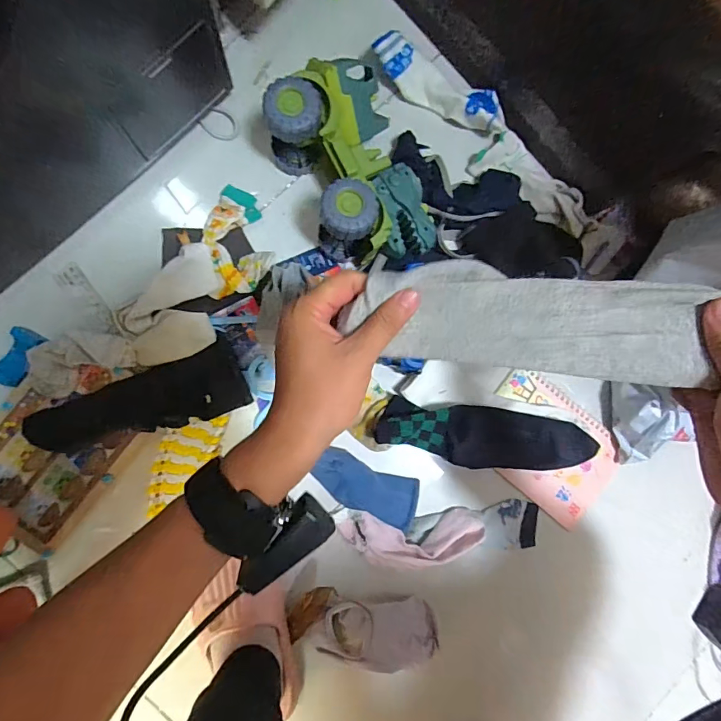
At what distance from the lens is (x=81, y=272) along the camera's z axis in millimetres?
508

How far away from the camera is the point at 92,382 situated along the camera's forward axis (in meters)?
0.492

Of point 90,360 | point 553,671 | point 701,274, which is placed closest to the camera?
point 701,274

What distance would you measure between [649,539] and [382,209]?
0.587 metres

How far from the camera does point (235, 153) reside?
0.540 metres

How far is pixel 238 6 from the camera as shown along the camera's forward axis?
537mm

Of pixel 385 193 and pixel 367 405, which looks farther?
pixel 367 405

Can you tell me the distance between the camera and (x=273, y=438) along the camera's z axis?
26.8 cm

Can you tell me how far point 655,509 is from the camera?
617 millimetres

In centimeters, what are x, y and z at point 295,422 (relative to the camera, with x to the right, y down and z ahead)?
(-4.0, 3.8, 26.9)

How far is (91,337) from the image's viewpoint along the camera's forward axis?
0.479m

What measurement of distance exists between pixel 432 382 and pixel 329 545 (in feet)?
0.763

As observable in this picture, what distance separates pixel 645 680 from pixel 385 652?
0.383 m

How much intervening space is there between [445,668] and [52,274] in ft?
2.392

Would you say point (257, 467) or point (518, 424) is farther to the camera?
point (518, 424)

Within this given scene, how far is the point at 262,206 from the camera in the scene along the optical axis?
0.541 meters

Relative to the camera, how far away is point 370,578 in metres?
0.508

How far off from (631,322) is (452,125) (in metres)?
0.406

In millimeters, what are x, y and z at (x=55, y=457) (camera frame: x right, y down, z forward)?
(-340, 108, 487)

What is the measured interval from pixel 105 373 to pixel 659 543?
75.6 cm

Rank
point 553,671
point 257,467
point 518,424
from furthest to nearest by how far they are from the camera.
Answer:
point 553,671 → point 518,424 → point 257,467

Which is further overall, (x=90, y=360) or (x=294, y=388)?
(x=90, y=360)

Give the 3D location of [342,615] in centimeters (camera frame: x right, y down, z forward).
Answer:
(-2.1, 29.0, 49.7)
